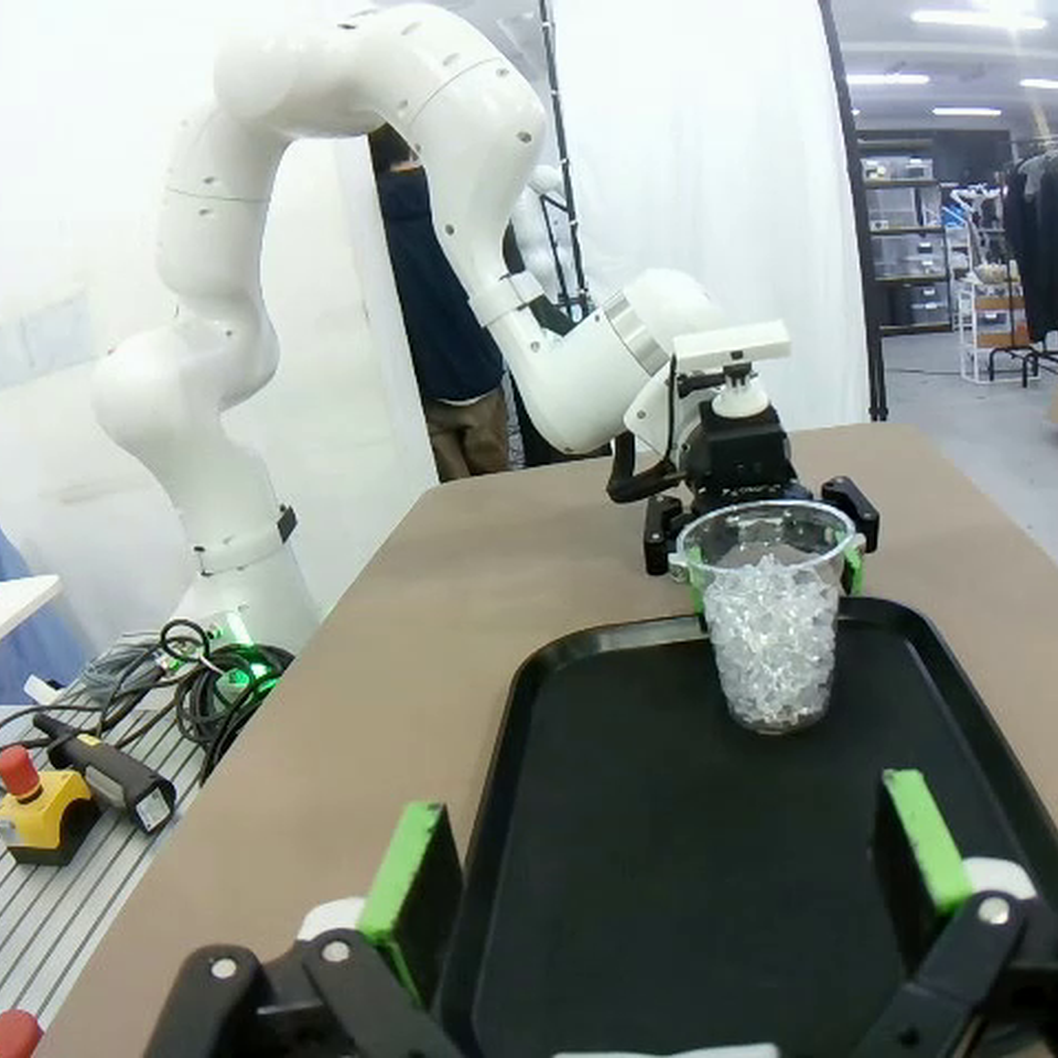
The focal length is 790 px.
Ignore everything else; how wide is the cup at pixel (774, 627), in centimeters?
Around 7.3 centimeters.
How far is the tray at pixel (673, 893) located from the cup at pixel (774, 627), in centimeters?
Around 13.8 centimeters.
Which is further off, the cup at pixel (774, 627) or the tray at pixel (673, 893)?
The cup.
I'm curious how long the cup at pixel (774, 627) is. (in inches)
Around 4.8 inches.
